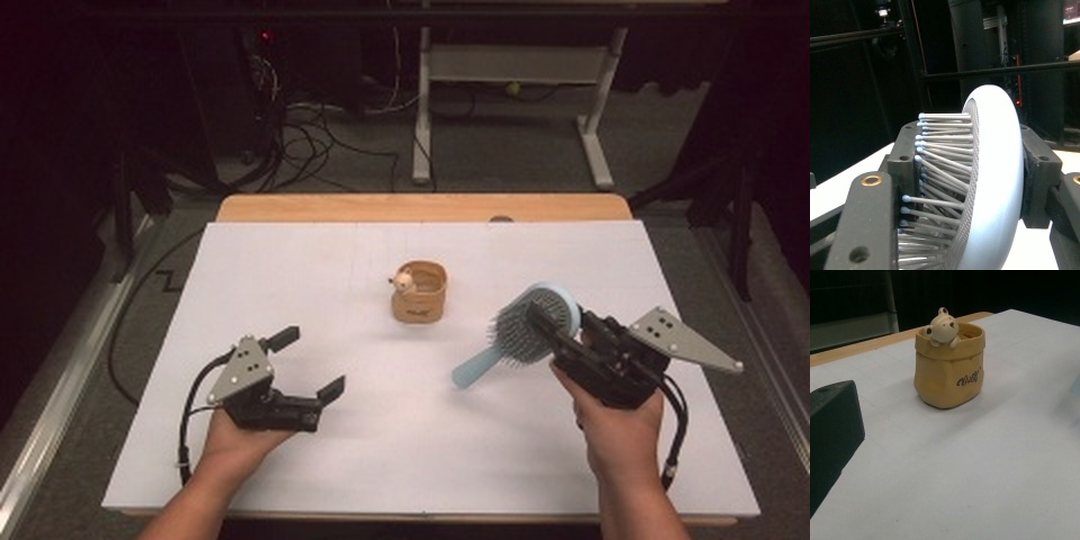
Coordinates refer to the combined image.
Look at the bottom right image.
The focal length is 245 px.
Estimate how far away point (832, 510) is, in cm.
17.3
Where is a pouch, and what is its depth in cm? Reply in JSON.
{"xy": [949, 368], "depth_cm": 25.2}
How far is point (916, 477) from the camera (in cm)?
20.0
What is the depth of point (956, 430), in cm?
25.1
